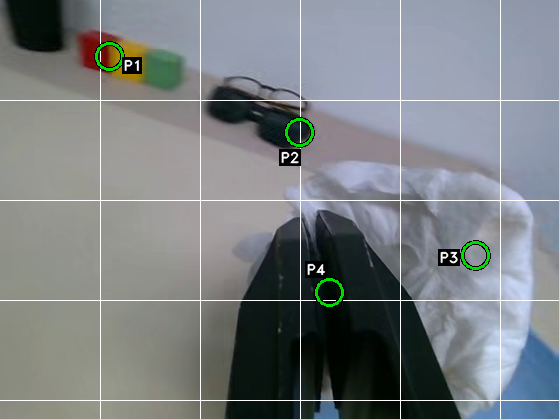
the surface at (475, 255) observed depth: 8 centimetres
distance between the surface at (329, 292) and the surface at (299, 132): 40 centimetres
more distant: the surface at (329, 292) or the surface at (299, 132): the surface at (299, 132)
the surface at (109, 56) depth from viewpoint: 46 centimetres
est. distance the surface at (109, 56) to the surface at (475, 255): 52 centimetres
